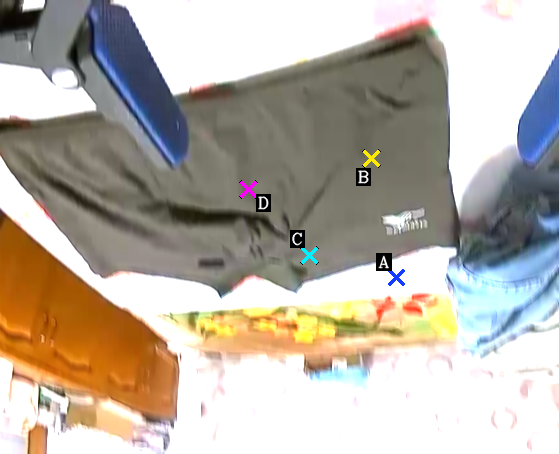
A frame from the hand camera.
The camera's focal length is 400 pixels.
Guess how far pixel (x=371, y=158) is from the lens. 30.4 centimeters
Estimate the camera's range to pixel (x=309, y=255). 43.1 centimeters
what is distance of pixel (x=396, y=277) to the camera 46.7 centimeters
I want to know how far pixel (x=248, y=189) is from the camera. 34.2 centimeters
